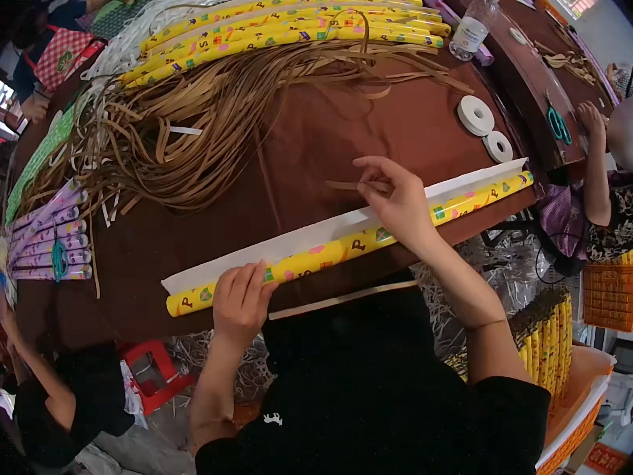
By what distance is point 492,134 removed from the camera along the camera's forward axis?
35.5 centimetres

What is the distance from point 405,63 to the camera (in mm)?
363

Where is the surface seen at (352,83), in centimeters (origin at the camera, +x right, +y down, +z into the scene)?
(6.0, -27.1, 36.4)

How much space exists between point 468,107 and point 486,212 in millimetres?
208

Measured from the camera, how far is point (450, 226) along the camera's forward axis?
1.117 ft

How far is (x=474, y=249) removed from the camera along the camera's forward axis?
1.06m

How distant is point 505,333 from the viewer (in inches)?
9.14

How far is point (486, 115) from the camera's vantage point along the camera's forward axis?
35.0cm

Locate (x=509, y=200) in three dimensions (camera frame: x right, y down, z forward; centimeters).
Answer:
(36.4, -7.1, 34.7)

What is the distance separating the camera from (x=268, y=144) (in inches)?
13.97

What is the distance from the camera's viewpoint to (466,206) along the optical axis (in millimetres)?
330

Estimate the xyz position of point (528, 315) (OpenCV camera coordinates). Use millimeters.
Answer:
(794, 296, 617)

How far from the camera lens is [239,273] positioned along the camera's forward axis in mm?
302
